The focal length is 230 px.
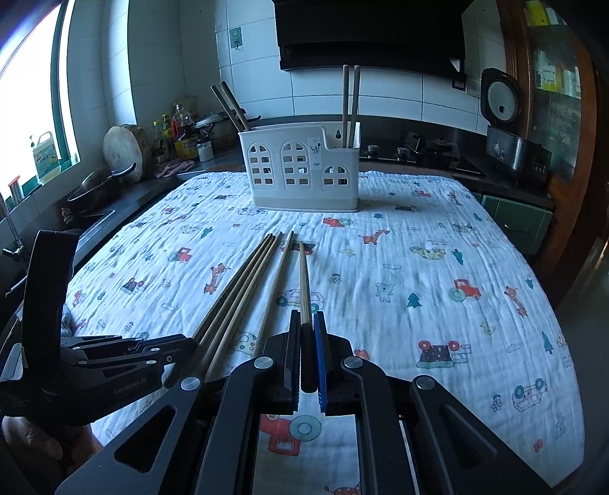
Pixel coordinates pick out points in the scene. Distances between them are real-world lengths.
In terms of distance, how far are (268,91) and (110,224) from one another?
38.62 inches

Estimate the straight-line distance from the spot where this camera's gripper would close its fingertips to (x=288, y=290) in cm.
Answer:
11.8

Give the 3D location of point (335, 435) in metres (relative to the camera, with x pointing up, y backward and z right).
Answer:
(-0.122, -0.128, 0.022)

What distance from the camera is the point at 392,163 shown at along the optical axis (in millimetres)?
675

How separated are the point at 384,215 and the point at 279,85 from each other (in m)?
1.04

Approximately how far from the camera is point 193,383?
65 millimetres

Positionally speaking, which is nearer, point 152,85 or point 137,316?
point 137,316

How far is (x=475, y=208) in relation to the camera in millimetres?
380

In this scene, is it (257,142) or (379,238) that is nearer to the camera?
(379,238)

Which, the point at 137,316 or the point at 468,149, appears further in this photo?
the point at 468,149

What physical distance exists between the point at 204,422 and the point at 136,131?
104.0 centimetres

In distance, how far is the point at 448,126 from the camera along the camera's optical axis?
877 millimetres

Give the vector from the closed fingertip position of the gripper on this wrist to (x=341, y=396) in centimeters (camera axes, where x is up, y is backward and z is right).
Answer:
(-0.8, 6.2, 1.1)

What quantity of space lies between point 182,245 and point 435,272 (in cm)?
36.2

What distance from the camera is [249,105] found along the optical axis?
1.05 metres

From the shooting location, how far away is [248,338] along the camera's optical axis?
201 mm

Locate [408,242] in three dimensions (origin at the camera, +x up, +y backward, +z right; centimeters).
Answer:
(2.3, -29.6, 14.3)

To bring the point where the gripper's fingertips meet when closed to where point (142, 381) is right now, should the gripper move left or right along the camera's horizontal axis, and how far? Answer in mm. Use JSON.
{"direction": "left", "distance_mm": 95}

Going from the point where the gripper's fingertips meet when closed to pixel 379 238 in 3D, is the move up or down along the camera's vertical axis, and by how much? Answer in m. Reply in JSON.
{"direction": "up", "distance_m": 0.065}

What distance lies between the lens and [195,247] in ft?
1.07

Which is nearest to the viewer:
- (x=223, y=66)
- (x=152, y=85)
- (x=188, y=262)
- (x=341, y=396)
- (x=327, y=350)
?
(x=341, y=396)

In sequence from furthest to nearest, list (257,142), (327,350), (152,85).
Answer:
(152,85) → (257,142) → (327,350)

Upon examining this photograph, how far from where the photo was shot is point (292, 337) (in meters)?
0.10

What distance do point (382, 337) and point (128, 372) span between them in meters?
0.20

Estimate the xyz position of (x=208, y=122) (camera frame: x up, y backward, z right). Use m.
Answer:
(0.661, -0.923, -0.459)

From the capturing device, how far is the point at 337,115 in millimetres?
1004

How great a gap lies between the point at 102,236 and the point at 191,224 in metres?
0.42
